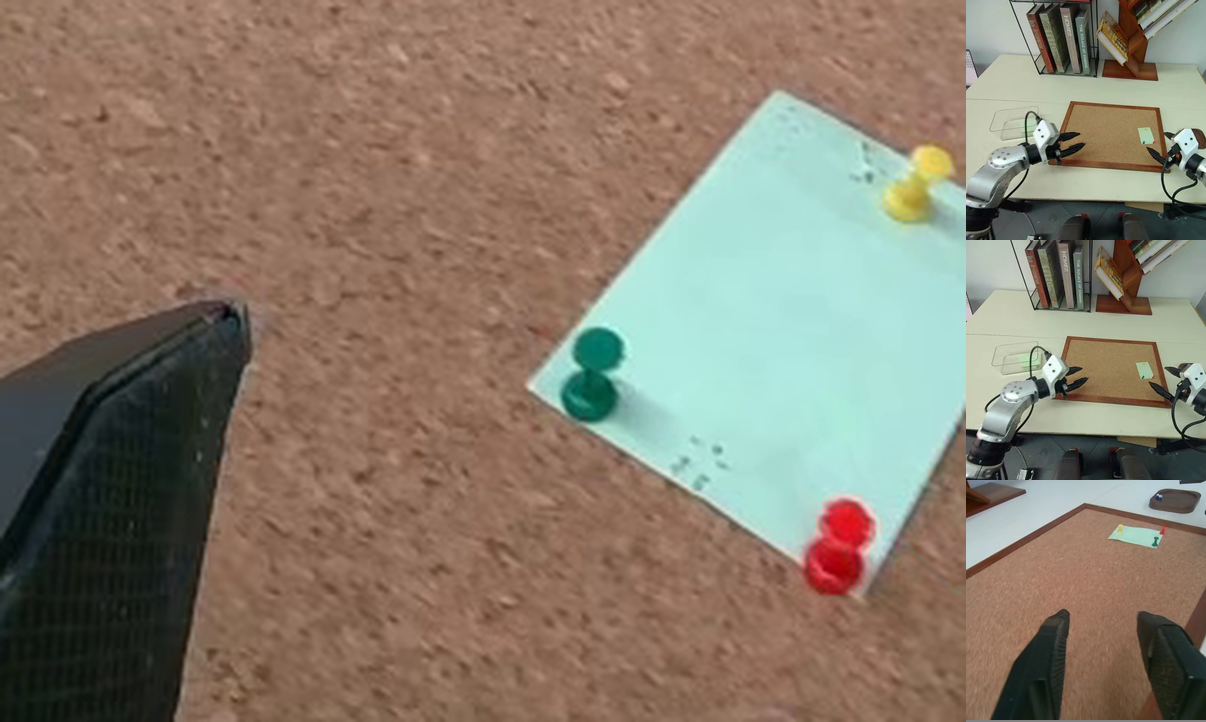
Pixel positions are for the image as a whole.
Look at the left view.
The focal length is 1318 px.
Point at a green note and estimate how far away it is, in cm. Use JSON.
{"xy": [800, 336], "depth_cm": 18.5}
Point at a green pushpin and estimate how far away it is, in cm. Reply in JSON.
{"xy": [589, 376], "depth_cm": 17.1}
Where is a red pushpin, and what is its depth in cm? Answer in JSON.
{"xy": [836, 556], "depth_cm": 15.9}
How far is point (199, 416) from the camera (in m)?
0.092
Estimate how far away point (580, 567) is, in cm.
15.9
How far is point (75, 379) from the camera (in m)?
0.080
